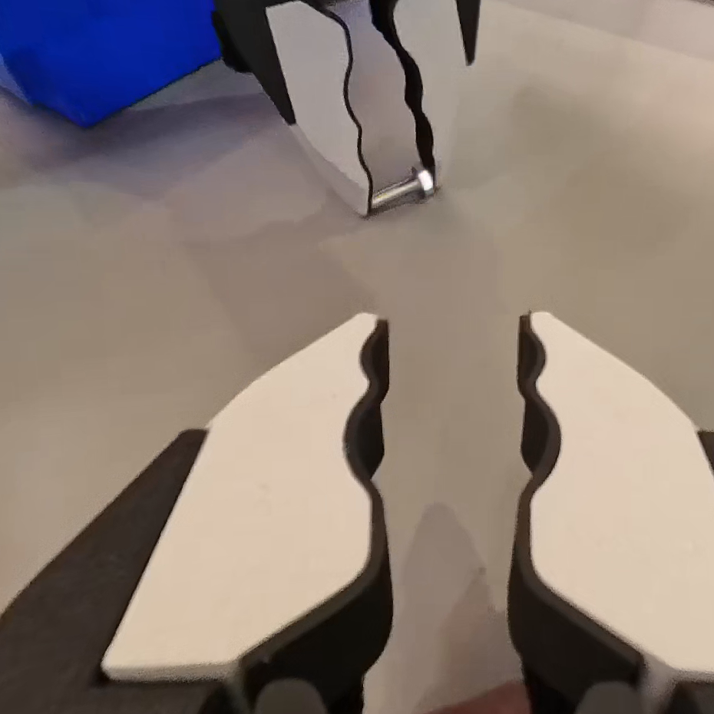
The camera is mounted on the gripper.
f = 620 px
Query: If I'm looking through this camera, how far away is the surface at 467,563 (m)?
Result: 0.18 m
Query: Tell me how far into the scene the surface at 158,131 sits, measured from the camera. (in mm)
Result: 378 mm
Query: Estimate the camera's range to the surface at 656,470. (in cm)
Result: 8 cm
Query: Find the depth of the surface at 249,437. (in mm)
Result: 95 mm
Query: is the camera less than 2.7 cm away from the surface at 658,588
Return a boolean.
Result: false
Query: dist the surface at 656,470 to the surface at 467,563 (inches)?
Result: 4 in
